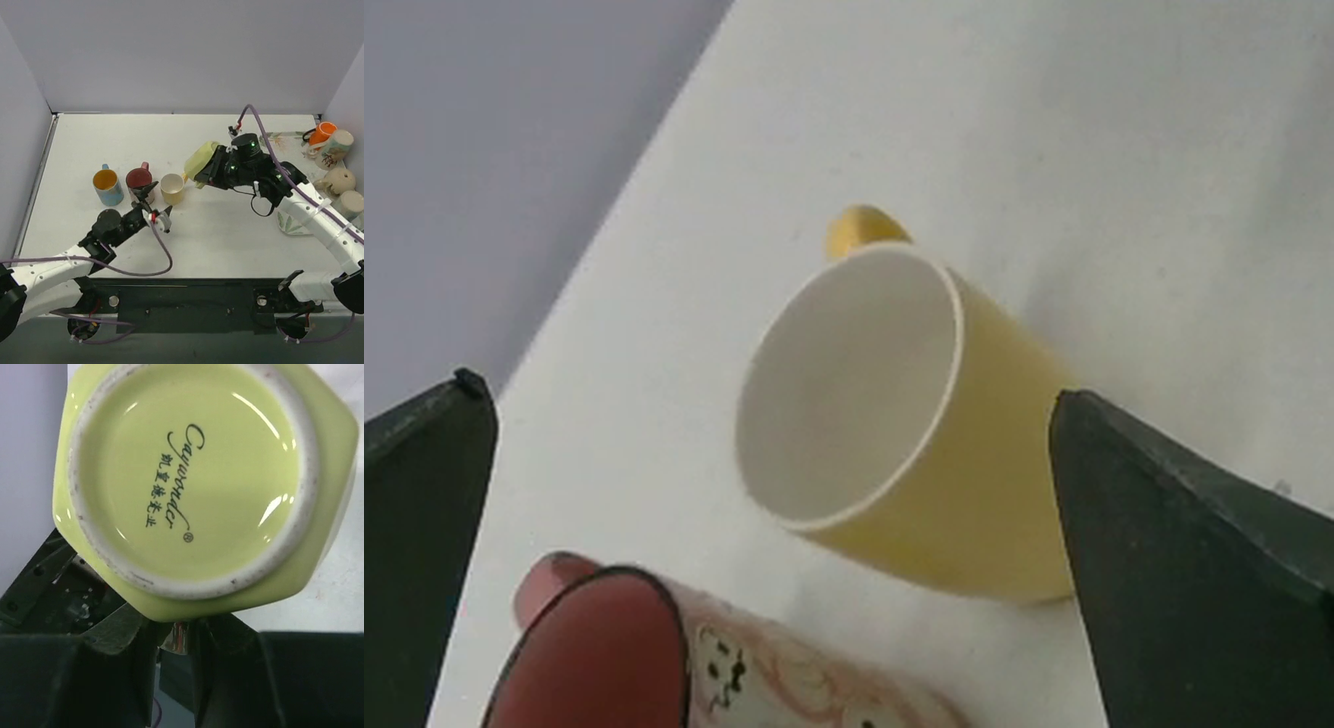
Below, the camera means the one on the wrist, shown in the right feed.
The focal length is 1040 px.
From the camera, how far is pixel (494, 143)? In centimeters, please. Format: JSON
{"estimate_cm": 60.8}
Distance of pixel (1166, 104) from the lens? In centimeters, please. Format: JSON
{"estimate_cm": 37.2}
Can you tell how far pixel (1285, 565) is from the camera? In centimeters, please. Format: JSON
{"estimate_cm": 8.6}
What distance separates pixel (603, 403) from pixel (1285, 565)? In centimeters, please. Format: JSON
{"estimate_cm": 48.7}
